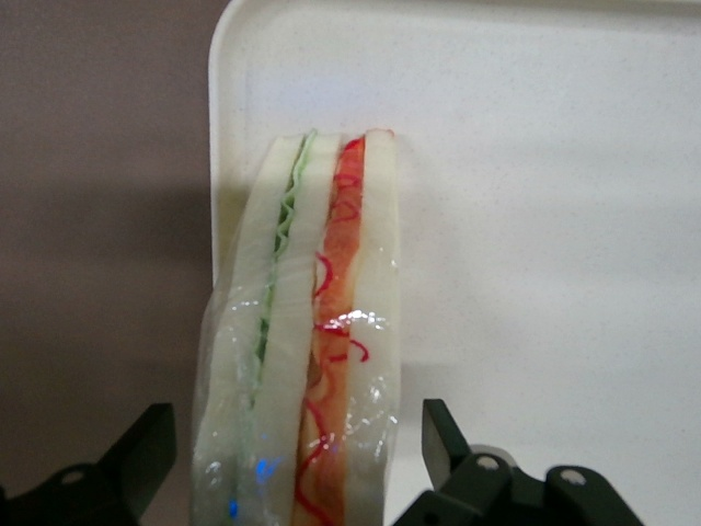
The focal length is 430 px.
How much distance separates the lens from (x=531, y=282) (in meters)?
0.181

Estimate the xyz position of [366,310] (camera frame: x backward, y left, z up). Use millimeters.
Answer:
(-120, -4, -12)

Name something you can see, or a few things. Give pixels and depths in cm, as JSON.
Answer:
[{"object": "sandwich", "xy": [312, 329], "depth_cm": 11.5}, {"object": "tray", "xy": [526, 164], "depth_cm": 16.9}]

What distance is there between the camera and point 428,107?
0.164 metres

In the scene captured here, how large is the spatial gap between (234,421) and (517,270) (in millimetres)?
130

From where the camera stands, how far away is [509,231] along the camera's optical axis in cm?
17.6

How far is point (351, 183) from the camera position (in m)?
0.148

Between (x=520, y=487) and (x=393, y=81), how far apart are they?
0.459 ft

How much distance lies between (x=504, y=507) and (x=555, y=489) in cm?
1.3

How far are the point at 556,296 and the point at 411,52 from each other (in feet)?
0.384

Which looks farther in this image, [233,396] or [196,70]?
[196,70]

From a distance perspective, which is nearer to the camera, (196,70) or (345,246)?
(345,246)

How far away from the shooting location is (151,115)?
0.558 feet

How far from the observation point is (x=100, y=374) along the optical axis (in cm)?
20.3

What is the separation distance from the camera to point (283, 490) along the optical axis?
0.099m

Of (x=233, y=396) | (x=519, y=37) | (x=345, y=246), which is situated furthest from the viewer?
(x=519, y=37)

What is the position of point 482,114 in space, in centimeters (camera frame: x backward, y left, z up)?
(-16.4, -5.0, 6.0)

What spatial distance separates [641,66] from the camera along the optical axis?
0.519ft
